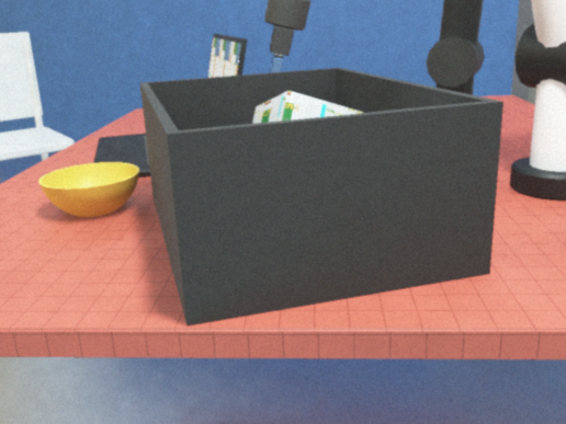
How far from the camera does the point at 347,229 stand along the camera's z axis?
0.523 metres

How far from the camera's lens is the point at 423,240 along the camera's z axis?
1.802ft

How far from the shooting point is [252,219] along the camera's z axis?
49.5 centimetres

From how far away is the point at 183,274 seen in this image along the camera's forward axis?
1.615 feet

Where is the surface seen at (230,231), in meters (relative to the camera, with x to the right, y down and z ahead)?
(-0.044, 0.017, 0.492)

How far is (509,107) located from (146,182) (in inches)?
37.71

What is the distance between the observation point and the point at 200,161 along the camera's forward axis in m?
0.467

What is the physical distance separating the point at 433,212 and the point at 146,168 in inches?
23.22

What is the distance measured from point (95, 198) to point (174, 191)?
1.087 ft

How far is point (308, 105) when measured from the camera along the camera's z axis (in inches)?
20.65

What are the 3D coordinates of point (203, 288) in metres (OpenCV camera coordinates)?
(-0.068, 0.066, 0.501)

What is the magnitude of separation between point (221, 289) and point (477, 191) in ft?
0.834

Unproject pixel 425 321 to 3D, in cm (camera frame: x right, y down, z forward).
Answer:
(12.1, 9.3, 50.2)

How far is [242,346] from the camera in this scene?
0.506m

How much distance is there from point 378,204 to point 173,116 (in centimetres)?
41.5

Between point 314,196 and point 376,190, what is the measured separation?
0.191ft

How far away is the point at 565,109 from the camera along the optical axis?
76.3 cm

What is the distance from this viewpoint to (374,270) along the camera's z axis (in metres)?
0.544
